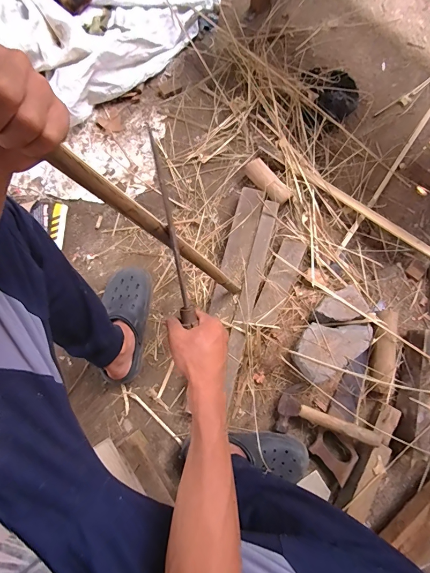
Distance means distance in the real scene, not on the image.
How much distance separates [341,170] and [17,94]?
2.625 ft

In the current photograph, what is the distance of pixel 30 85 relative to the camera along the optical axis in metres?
0.229

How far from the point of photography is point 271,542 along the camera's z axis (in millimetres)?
388

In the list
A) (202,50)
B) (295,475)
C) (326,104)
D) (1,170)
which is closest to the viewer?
(1,170)

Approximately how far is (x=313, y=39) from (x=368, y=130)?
323mm

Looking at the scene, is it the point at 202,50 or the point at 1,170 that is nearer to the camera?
the point at 1,170

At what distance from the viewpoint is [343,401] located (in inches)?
29.71

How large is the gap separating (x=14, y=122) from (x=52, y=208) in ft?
2.419

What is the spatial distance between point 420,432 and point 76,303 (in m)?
0.728

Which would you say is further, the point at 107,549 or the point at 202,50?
the point at 202,50

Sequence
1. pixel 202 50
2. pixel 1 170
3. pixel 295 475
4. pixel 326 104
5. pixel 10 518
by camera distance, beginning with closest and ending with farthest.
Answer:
pixel 1 170 → pixel 10 518 → pixel 295 475 → pixel 326 104 → pixel 202 50

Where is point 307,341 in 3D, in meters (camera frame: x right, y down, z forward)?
(0.206, 0.123, 0.731)

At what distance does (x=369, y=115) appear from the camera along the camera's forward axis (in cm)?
89.9

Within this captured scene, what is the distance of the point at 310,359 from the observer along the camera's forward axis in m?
0.724

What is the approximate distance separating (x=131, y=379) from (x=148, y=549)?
427 mm

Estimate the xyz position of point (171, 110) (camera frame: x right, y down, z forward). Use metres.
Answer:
(-0.122, -0.494, 0.917)

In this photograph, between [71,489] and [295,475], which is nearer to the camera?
[71,489]

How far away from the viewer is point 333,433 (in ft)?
2.458

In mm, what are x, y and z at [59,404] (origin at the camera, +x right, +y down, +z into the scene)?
(-187, 142, 394)

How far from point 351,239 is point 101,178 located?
718 mm

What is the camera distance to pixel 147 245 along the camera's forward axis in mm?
888

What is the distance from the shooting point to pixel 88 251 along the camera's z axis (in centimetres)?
88.6

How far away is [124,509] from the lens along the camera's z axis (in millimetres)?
387
